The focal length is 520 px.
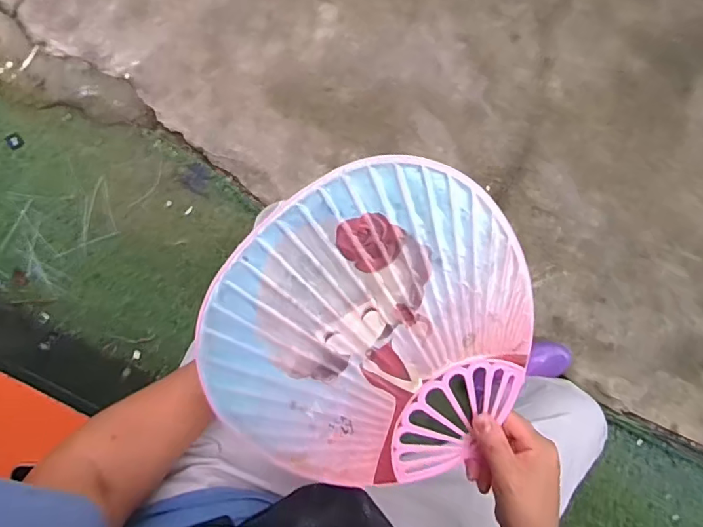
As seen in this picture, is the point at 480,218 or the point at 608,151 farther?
the point at 608,151

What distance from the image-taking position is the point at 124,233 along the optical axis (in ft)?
3.85

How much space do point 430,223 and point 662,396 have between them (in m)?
1.01

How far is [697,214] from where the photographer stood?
1.13 meters

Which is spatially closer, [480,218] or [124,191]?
[480,218]

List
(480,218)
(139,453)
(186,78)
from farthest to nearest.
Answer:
1. (186,78)
2. (139,453)
3. (480,218)

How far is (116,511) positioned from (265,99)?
1005mm

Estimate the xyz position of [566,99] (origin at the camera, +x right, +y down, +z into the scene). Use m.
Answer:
(0.510, -0.388, 1.231)

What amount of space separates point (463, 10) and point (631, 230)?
2.197ft

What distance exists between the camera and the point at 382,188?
0.38m

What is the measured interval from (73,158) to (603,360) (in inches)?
48.62

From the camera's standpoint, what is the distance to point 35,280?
111.3 centimetres

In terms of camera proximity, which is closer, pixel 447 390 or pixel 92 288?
pixel 447 390

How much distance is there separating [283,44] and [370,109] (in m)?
0.28

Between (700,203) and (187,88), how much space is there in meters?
1.17

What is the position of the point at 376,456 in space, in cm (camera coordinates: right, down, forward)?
(2.0, 15.2, 40.9)

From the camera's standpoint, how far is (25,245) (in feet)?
3.68

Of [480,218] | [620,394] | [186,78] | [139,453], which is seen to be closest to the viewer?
[480,218]

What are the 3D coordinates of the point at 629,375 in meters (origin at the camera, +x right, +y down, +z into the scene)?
(0.602, 0.244, 1.124)

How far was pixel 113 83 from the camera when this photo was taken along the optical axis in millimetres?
1201

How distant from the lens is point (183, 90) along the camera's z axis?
47.53 inches

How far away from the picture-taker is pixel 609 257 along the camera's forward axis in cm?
116.5

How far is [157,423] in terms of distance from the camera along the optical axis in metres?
0.46
